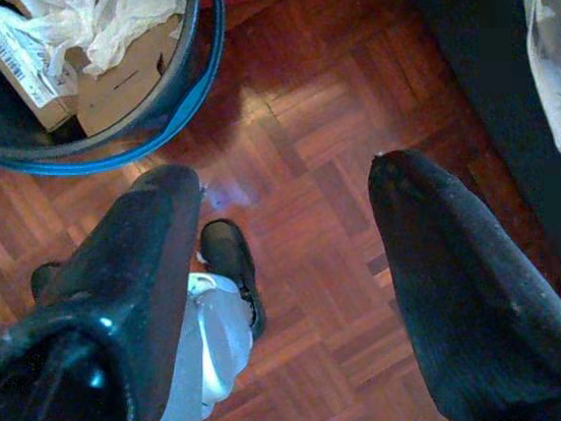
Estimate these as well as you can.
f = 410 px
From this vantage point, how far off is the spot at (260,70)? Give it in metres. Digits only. 0.626
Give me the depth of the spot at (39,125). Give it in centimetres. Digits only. 49.7
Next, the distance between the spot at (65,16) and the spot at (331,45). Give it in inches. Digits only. 14.4
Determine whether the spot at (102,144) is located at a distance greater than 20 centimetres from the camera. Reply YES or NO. YES
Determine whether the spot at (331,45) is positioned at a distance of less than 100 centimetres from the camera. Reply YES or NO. YES
